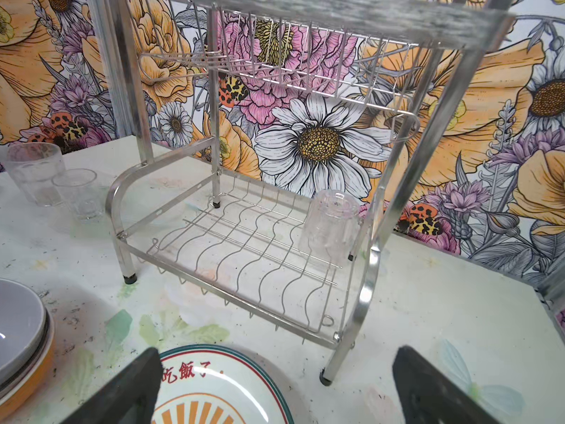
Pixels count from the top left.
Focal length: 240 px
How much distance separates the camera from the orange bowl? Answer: 7.7 inches
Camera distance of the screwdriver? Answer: I can't tell, because I don't see any screwdriver.
